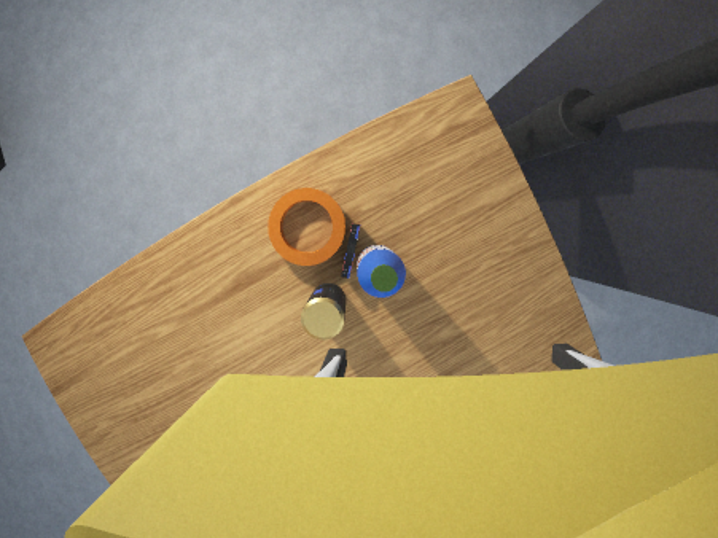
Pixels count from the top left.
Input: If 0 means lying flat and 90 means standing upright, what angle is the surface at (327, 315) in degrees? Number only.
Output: 0
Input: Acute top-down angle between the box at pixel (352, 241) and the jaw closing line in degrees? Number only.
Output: 78
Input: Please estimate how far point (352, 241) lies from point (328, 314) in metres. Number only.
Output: 0.13
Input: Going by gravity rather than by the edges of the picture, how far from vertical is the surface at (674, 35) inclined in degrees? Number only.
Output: 0
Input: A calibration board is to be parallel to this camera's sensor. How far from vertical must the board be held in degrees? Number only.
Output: 84
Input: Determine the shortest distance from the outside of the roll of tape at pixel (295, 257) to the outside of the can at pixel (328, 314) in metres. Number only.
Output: 0.03
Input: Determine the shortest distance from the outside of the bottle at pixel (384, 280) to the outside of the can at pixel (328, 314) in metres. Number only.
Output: 0.03
